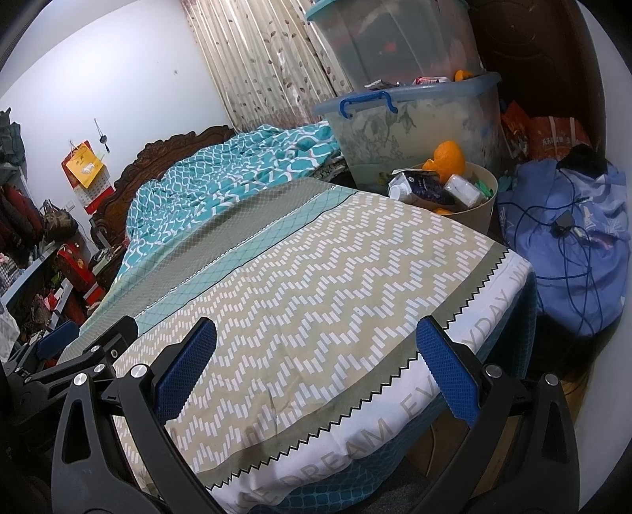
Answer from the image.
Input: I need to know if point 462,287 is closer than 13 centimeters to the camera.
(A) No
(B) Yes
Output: (A) No
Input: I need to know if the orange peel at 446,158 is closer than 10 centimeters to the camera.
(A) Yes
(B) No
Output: (B) No
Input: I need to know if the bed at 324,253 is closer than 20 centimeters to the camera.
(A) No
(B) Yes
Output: (A) No
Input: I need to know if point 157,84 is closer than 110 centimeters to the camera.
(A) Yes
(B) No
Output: (B) No
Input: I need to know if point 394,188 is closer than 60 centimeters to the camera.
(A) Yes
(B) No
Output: (A) Yes
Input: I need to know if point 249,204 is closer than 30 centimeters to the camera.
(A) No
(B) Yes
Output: (A) No
